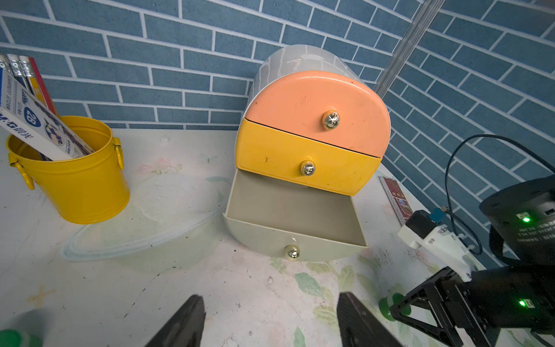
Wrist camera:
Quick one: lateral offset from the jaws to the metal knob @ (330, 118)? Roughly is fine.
right 7 cm
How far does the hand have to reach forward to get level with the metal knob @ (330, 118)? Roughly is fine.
18 cm
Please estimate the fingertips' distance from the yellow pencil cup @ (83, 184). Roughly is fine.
29 cm
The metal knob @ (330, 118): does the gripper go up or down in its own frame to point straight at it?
up
